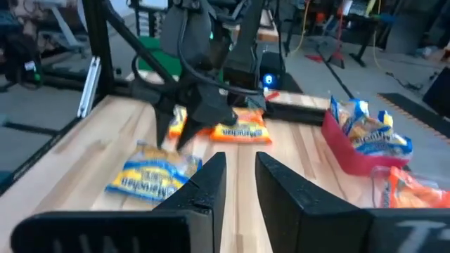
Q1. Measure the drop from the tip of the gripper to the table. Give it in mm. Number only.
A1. 261

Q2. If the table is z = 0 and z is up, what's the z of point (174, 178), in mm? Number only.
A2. 29

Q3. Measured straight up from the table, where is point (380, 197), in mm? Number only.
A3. 61

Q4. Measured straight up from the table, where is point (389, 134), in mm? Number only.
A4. 101

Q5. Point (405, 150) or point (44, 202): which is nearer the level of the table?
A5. point (44, 202)

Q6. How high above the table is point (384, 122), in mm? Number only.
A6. 109

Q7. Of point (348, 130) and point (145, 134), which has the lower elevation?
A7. point (145, 134)

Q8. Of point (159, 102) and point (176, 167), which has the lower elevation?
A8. point (176, 167)

